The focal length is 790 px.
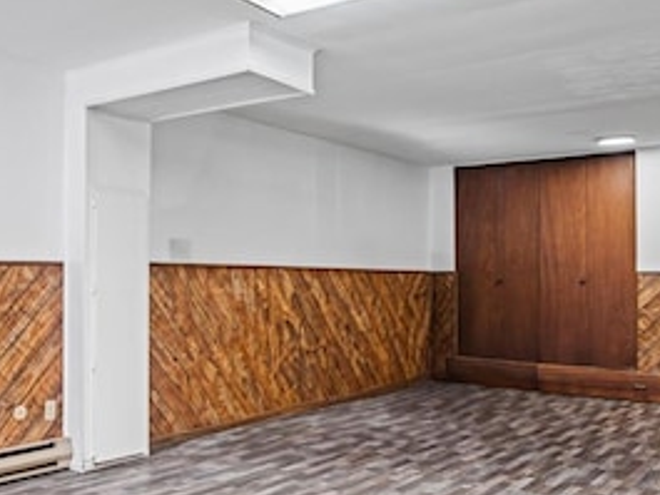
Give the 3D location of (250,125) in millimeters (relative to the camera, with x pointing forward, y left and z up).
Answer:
(6540, 682, 991)

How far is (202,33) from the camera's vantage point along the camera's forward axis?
422cm

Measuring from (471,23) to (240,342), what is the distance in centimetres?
317

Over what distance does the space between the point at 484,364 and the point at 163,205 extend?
4.73 meters

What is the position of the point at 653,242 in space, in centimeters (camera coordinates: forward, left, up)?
(816, -307, 2)

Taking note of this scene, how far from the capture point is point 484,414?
709 cm

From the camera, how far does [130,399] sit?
5.00 meters

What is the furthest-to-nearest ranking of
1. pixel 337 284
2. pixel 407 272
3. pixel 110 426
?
pixel 407 272 → pixel 337 284 → pixel 110 426

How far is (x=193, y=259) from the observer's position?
5.88m

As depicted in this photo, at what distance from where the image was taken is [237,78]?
4253 mm

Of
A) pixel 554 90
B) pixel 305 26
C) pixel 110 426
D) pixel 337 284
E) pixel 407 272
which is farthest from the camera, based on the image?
pixel 407 272

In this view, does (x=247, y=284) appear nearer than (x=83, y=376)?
No

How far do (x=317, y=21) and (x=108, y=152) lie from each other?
1710 mm

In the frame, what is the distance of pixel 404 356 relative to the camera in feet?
28.9

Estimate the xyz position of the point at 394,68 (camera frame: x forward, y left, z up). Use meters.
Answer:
(4.99, -0.36, 1.08)

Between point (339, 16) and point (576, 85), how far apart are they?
2275 mm

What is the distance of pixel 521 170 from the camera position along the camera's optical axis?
8990mm

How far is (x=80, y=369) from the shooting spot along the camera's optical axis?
476 cm

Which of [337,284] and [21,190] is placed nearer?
[21,190]

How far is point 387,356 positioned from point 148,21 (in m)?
5.22

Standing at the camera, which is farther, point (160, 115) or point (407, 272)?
point (407, 272)

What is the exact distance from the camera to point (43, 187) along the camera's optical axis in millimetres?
4773

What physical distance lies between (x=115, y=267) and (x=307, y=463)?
1.76m
